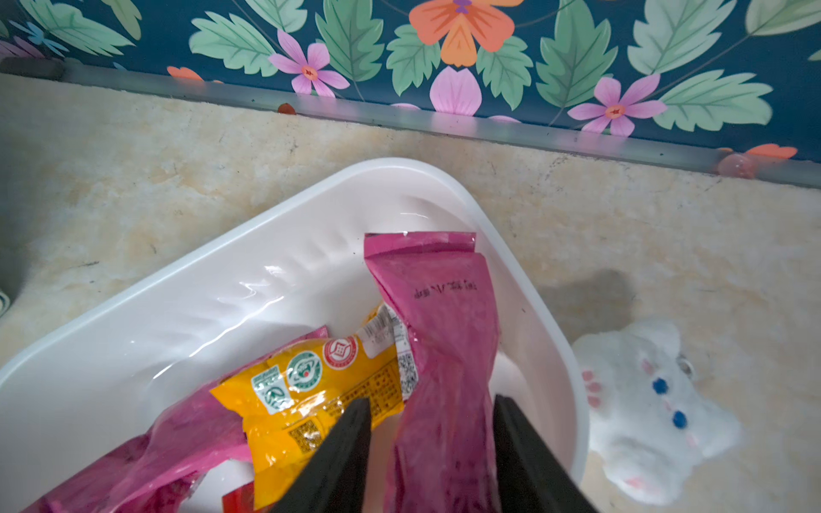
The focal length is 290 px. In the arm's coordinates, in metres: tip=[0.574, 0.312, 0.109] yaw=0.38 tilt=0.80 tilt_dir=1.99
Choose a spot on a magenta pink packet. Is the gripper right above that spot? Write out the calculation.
Magenta pink packet: at (443, 338)
Where the gripper would land: (421, 415)
Error right in the picture ≈ 0.007 m
Error up in the picture ≈ 0.023 m
Picture right, in the arm's axes = (cos(yaw), sin(yaw)) = (cos(0.38), sin(0.38)) = (0.929, 0.371)
Picture up, in the arm's axes = (-sin(yaw), cos(yaw)) = (-0.371, 0.929)
Move = error right × picture right + error up × picture up = 0.007 × (0.929, 0.371) + 0.023 × (-0.371, 0.929) = (-0.002, 0.024) m
Goal = tip + move = (0.574, 0.312) + (-0.002, 0.024) = (0.572, 0.336) m
Length of the move = √((-0.002)² + 0.024²) = 0.024 m
Lined up (within 0.02 m)? 0.024 ≥ 0.02, so no
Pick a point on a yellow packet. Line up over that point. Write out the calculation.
Yellow packet: at (311, 400)
Where the gripper would land: (421, 415)
Error right in the picture ≈ -0.048 m
Error up in the picture ≈ 0.000 m
Picture right, in the arm's axes = (cos(yaw), sin(yaw)) = (cos(0.38), sin(0.38)) = (0.929, 0.371)
Picture up, in the arm's axes = (-sin(yaw), cos(yaw)) = (-0.371, 0.929)
Move = error right × picture right + error up × picture up = -0.048 × (0.929, 0.371) + 0.000 × (-0.371, 0.929) = (-0.045, -0.018) m
Goal = tip + move = (0.574, 0.312) + (-0.045, -0.018) = (0.529, 0.294) m
Length of the move = √((-0.045)² + (-0.018)²) = 0.048 m
Lined up to begin with (within 0.02 m)? 0.048 ≥ 0.02, so no
